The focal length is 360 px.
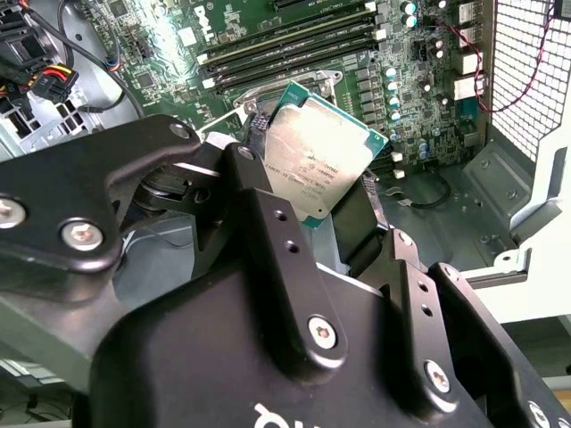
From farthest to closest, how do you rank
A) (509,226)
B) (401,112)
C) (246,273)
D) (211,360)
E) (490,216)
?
1. (401,112)
2. (490,216)
3. (509,226)
4. (246,273)
5. (211,360)

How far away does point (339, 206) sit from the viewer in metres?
0.158

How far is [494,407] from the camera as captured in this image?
0.286 ft

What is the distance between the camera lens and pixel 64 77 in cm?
28.6

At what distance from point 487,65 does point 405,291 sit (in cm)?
25.8

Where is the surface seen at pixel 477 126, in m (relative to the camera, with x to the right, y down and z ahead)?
(0.177, -0.079, 0.319)

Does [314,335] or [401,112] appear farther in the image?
[401,112]

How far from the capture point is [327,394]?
0.208 ft

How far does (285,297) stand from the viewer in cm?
6.8

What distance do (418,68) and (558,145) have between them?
5.60 inches

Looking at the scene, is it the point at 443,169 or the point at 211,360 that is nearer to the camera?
the point at 211,360

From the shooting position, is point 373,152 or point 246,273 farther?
point 373,152

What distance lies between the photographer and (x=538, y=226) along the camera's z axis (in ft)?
0.738

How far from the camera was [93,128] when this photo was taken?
365mm

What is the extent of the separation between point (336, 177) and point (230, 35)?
21.1cm

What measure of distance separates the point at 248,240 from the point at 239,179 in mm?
23

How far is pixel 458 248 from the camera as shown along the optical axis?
276 millimetres

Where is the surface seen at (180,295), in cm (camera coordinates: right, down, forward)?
(-1.9, 1.5, 6.6)

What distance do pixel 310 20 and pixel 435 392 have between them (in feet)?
0.955

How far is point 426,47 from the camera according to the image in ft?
0.954

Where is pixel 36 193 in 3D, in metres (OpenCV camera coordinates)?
(-0.044, -0.003, 0.062)

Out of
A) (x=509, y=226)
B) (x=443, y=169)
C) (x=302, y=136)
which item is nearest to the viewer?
(x=302, y=136)

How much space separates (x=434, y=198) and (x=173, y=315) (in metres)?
0.318
